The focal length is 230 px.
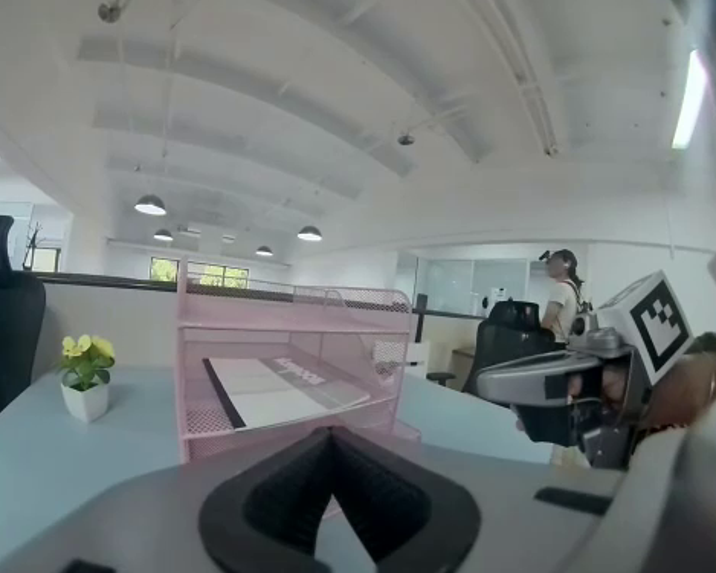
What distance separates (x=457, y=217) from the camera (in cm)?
356.1

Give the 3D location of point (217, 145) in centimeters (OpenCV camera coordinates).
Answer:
(-213.3, -229.3, 297.8)

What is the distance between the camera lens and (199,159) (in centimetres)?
315.2

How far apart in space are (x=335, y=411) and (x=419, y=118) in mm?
3670

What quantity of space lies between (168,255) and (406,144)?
5121 mm

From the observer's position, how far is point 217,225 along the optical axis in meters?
4.721

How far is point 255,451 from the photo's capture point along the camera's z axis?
0.225ft

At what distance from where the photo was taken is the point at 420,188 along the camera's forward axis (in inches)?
155.40

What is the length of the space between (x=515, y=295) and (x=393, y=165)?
10.323ft

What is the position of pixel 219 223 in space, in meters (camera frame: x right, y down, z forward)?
(-3.188, -1.533, 4.740)

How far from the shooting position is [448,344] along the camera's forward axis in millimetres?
1648

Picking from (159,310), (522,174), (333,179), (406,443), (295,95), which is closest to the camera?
(406,443)

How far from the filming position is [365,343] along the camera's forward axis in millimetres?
310

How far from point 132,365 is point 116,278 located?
261mm

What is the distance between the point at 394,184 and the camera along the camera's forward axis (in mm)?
4289

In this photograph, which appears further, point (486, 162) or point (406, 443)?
point (486, 162)

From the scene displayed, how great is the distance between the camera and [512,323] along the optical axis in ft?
4.331

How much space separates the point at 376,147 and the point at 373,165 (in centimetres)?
46.6

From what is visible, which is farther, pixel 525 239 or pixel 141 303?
pixel 525 239

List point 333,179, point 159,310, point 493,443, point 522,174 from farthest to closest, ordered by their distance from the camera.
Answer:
1. point 333,179
2. point 522,174
3. point 159,310
4. point 493,443

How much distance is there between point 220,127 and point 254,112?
603 mm

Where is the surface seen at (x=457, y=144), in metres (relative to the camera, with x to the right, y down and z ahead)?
(1.488, -2.094, 3.082)

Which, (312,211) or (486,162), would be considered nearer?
(486,162)
